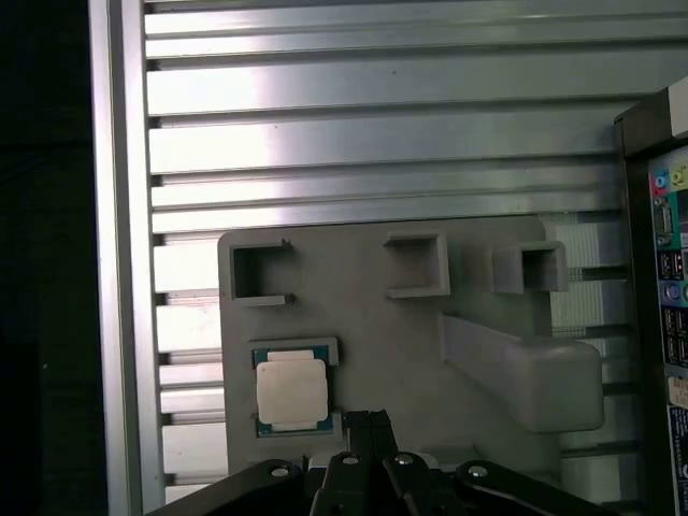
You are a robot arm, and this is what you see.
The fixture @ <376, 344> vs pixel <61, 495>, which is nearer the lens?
the fixture @ <376, 344>
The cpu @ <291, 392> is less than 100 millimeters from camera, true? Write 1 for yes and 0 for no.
0
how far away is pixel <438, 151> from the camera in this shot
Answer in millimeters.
291 millimeters
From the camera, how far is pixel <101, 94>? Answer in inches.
11.3 inches
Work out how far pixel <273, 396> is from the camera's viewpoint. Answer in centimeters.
26.1 centimeters
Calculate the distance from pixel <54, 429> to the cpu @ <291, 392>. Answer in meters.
1.144 meters
